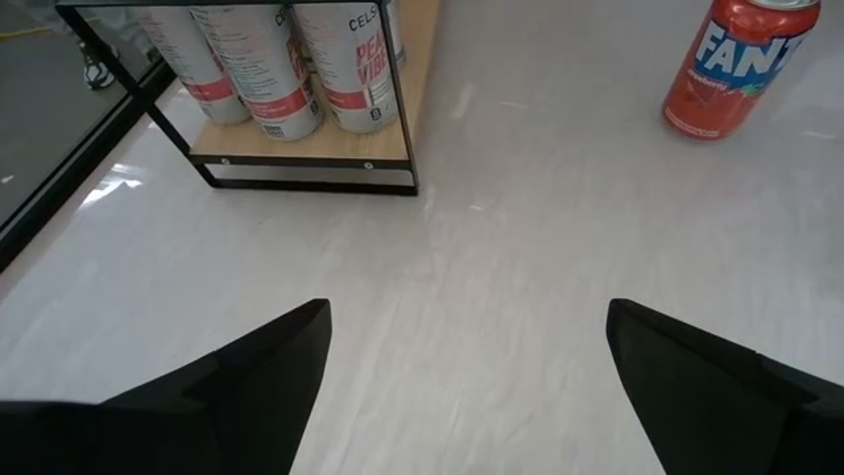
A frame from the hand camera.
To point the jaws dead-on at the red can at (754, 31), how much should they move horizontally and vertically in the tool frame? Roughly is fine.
Right 21 cm, up 9 cm
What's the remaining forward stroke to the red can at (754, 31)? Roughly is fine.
22 cm
